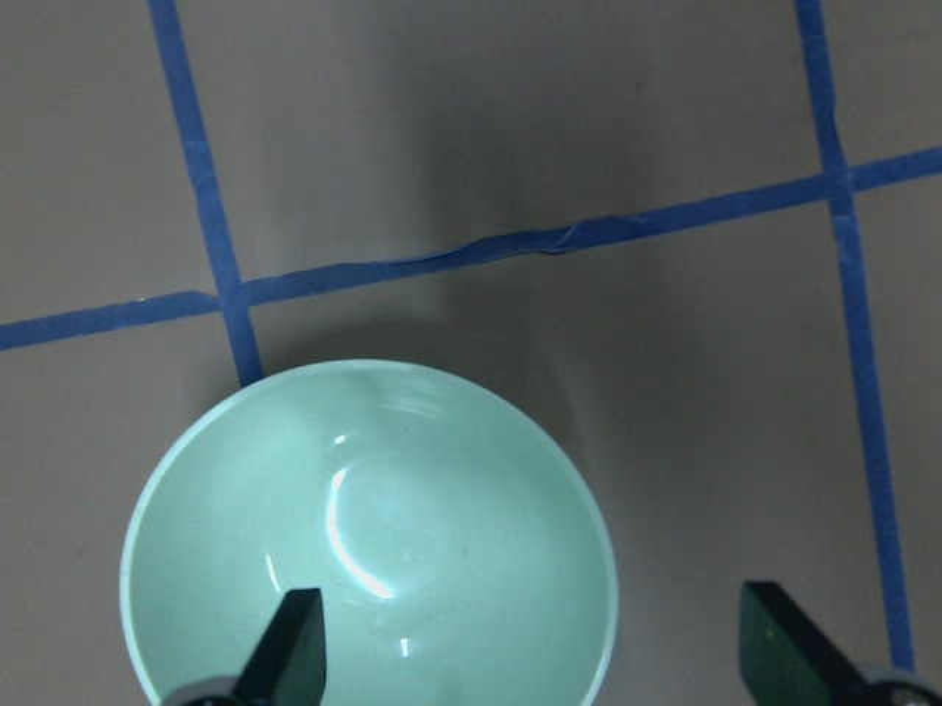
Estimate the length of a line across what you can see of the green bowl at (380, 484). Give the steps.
Real span ≈ 14.5 cm
Edges: (128, 533), (605, 533)
Apparent span = 605 − 128 = 477 px
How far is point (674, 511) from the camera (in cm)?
27.7
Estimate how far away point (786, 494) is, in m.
0.277
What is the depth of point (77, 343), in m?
0.263
